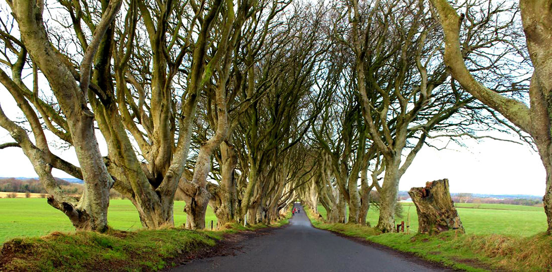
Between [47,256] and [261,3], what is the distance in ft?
37.2

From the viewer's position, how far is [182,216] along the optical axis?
53.2 m

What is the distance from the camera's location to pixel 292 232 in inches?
803

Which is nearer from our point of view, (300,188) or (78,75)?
(78,75)

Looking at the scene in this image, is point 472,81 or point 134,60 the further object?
point 134,60

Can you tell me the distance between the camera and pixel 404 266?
7125 millimetres

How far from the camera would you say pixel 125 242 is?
6254 mm

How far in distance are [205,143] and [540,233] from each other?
9.10 m

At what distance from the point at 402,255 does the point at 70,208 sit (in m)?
8.04

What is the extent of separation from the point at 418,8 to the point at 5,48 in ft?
45.4

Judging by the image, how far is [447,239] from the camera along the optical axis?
937cm

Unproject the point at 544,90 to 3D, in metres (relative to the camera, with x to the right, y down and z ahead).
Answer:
(4.71, -0.81, 5.96)

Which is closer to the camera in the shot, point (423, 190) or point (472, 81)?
point (472, 81)

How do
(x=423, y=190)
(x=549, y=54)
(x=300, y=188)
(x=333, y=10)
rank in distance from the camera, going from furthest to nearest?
(x=300, y=188) > (x=333, y=10) > (x=423, y=190) > (x=549, y=54)

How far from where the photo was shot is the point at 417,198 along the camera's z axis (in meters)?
10.5

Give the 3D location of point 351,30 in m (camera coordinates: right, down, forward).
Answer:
(3.47, -4.82, 15.58)

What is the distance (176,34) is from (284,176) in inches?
799

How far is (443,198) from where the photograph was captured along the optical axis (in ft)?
33.2

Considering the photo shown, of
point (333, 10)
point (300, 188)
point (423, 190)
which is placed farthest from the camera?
point (300, 188)

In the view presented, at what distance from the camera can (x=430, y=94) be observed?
15.0 meters

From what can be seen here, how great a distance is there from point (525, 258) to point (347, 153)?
15.8 meters

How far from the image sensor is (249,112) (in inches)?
795

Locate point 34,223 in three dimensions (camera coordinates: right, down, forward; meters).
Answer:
(-19.86, 7.17, 27.97)
